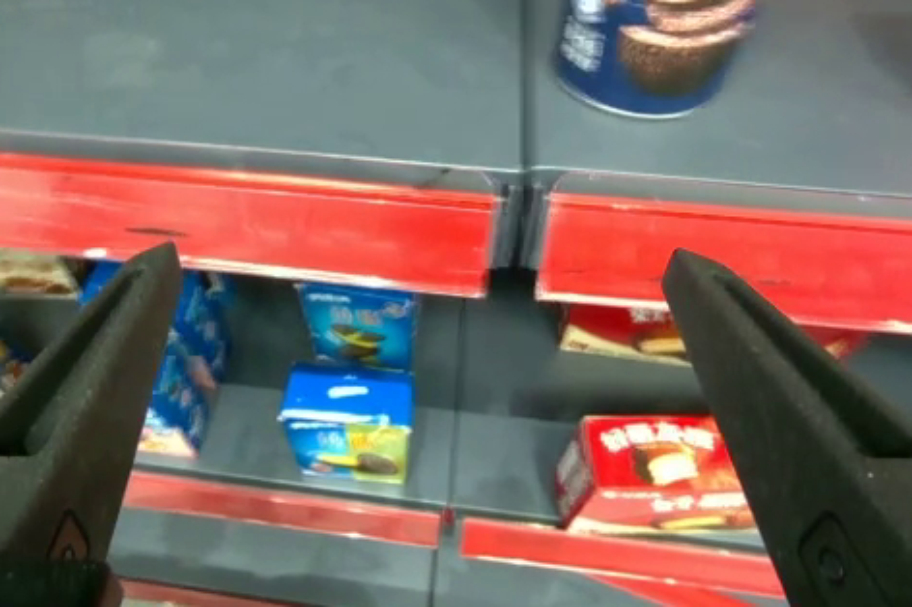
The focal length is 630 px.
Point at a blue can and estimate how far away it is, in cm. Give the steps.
Location: (661, 6)
Opposite edges: (561, 28), (748, 28)
Size in pixels = 748 - 561 = 187 px
Actual size ≈ 6.0 cm
Depth = focal length * actual size / size in pixels = 630 * 6.0 / 187 = 20.2 cm
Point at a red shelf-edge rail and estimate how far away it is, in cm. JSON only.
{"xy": [292, 227], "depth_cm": 24.3}
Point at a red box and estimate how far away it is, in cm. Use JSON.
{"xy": [648, 480], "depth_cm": 45.1}
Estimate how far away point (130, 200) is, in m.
0.25
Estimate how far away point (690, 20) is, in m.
0.20
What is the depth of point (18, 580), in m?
0.06
